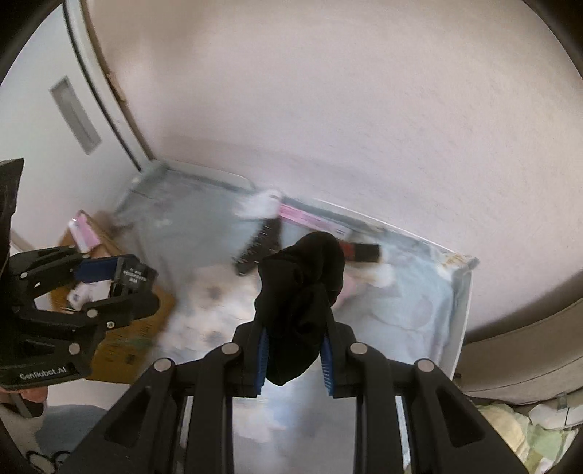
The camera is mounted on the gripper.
1. Is point <401, 234> at a shallower depth than the black fabric scrunchie at pixel <302, 292>?
A: Yes
B: No
B: No
2. Is point <208, 164> at a shallower depth than point <340, 218>?
A: No
B: Yes
A: No
3. Is point <357, 235> at a shallower depth than point <288, 311>?
A: No
B: Yes
A: No
